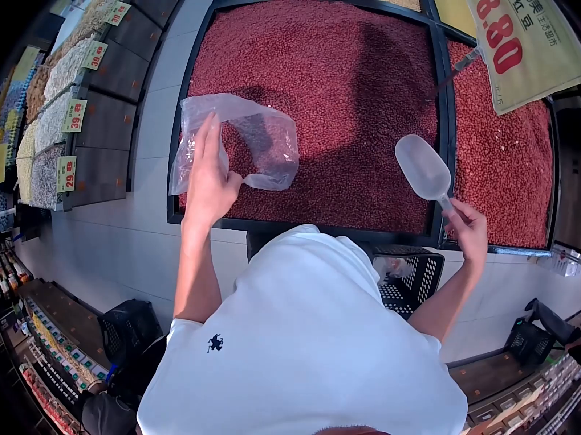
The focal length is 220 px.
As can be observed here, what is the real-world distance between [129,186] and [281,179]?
6.863 feet

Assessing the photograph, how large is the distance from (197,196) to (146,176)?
6.306 ft

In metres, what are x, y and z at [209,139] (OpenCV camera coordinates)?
(-0.120, -0.116, 0.298)

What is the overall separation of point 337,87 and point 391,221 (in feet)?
1.226

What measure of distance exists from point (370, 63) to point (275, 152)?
1.127ft

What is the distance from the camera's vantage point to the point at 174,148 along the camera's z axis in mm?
575

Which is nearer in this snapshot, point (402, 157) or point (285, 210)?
point (402, 157)

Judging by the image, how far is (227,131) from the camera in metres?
0.504

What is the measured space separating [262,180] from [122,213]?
2.195 m

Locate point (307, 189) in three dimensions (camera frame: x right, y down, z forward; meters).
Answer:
(0.041, -0.068, 0.528)

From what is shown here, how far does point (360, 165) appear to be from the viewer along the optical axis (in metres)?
0.506

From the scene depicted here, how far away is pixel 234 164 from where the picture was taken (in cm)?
51.8

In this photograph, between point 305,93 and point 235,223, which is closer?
point 305,93

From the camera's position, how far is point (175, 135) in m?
0.574

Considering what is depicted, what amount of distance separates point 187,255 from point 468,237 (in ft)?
1.625

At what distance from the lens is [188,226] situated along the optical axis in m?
0.304

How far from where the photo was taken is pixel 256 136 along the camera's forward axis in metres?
0.481

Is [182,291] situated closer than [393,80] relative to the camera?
Yes

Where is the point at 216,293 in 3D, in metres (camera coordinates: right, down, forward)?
(-0.138, 0.138, 0.378)

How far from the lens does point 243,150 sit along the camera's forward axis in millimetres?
508

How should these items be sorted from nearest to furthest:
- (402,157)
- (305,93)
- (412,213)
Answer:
1. (305,93)
2. (402,157)
3. (412,213)

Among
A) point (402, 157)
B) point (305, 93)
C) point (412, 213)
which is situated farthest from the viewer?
point (412, 213)

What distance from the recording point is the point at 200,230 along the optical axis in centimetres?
30.2
